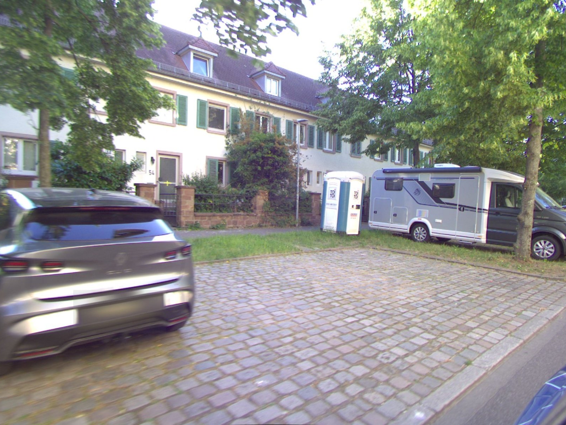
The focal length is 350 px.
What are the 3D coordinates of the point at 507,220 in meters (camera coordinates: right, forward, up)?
(6.70, 10.64, -0.23)

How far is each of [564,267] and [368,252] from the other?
4469 millimetres

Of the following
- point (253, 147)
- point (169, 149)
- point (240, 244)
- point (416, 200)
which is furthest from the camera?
point (169, 149)

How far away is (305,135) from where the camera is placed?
1856 centimetres

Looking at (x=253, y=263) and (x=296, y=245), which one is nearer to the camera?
(x=253, y=263)

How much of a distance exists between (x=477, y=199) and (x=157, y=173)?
1276 cm

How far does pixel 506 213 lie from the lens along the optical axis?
421 inches

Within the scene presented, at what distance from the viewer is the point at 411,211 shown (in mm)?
12901

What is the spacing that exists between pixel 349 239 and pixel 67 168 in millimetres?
9021

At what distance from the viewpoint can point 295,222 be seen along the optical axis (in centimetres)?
1580

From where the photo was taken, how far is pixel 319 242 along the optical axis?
10.7 meters

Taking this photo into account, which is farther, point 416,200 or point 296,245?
point 416,200

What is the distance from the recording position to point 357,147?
25531 millimetres

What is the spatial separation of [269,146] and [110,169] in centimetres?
592

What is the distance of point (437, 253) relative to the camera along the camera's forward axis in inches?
386

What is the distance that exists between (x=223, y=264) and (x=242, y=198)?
7438mm

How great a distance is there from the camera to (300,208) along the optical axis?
16.7 meters

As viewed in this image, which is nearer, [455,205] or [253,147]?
[455,205]

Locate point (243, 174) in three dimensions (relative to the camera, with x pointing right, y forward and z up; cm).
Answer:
(-170, 1518, 161)

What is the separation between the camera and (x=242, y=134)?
18539 mm

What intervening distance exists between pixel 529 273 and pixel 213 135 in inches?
560

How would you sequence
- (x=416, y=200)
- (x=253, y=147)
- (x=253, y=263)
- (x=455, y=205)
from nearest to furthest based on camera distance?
(x=253, y=263)
(x=455, y=205)
(x=416, y=200)
(x=253, y=147)

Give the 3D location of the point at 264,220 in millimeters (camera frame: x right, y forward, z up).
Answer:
(-774, 14873, -340)
